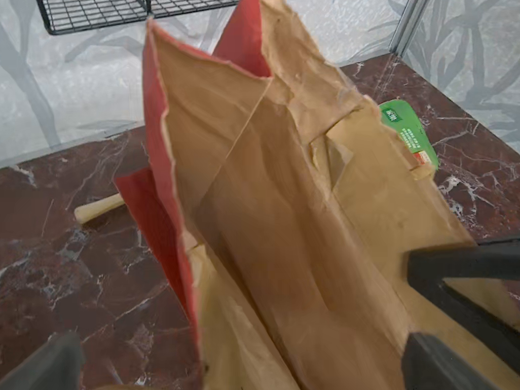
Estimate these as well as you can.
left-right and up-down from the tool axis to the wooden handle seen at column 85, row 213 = left by 211 mm, down by 183 mm
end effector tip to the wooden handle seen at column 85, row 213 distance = 426 mm
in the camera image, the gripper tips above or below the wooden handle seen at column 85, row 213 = below
